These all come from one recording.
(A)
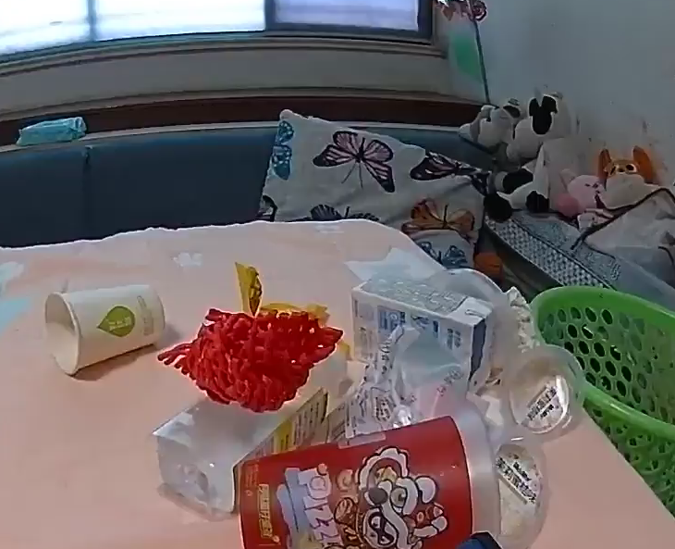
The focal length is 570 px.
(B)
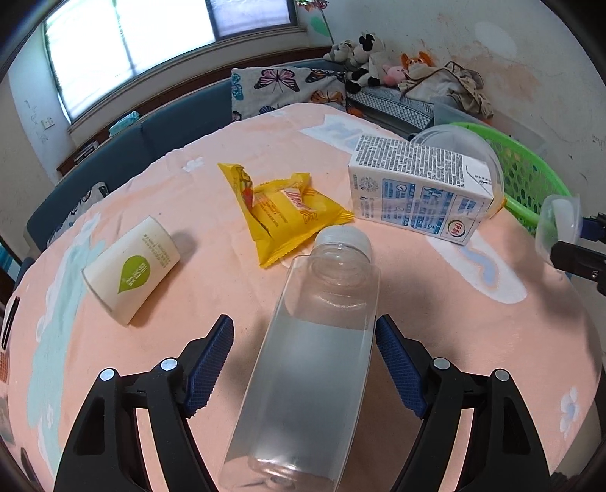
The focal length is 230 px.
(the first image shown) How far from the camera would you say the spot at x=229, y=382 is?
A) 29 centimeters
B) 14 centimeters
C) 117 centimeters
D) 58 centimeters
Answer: A
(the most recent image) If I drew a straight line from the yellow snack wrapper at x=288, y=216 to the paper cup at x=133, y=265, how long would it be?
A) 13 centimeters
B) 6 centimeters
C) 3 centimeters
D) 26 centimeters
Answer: A
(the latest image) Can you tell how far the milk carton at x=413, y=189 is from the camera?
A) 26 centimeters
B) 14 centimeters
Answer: B
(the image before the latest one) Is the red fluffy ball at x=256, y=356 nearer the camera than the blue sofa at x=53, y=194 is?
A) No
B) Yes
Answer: B
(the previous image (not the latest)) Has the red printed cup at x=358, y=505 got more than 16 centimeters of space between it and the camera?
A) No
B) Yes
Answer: B
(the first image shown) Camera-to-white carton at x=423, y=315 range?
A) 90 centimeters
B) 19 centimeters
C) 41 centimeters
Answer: C
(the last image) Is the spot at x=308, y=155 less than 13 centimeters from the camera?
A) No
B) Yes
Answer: A
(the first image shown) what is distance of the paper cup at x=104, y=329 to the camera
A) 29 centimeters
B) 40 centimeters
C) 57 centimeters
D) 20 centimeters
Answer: B
